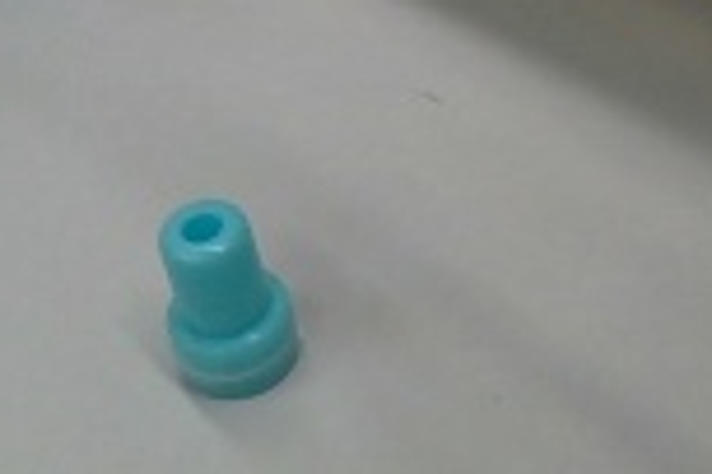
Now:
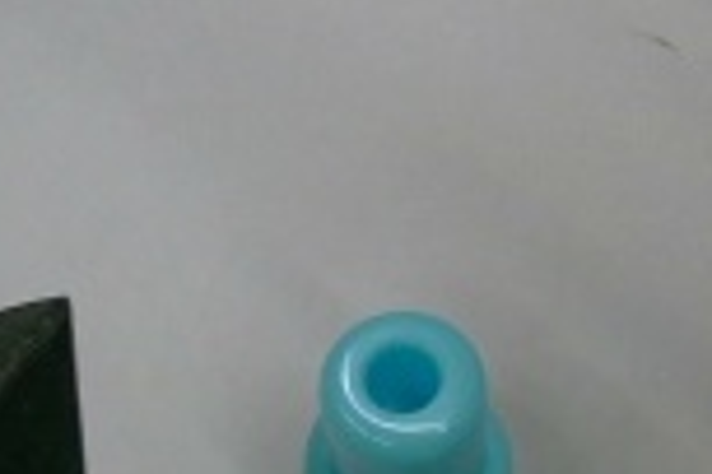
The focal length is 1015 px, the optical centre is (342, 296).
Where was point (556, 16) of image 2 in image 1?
[365, 86]
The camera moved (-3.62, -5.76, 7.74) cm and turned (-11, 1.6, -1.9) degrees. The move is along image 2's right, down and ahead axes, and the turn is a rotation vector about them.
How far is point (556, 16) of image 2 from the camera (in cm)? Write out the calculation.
Same point in image 1: (365, 86)
Lens distortion: small
Corrected for the turn = (365, 86) rotated by (11, -1.6, 1.9) degrees = (348, -128)
Disparity in x = 348 - 556 = -208 px
Pixels from centre = 348 - 342 = 6 px
Depth = (focal length * move right - pixels from centre * move ahead) / disparity = (1015 * (-3.62) - 6 * 7.74) / (-208) = (-3674.3 - 46.44) / (-208) = -3720.74 / (-208) = 17.9 cm
